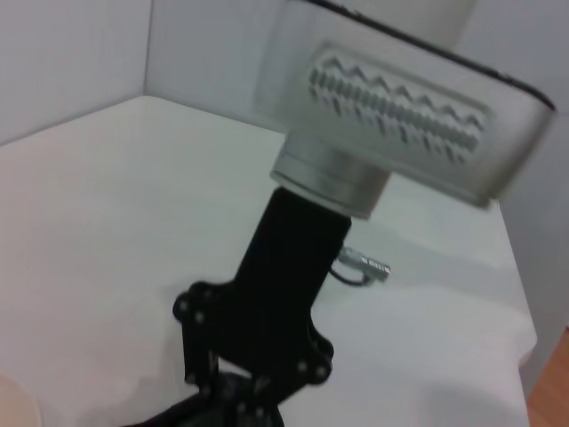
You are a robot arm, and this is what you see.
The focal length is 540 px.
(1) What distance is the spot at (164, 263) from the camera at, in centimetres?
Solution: The camera is separated from the spot at (164, 263) by 47.4 centimetres.
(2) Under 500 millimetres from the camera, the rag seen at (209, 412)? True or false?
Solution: true
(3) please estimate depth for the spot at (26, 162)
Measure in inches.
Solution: In this image, the depth of the spot at (26, 162) is roughly 23.3 inches.
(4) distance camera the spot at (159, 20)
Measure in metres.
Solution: The camera sees the spot at (159, 20) at a depth of 0.866 metres.
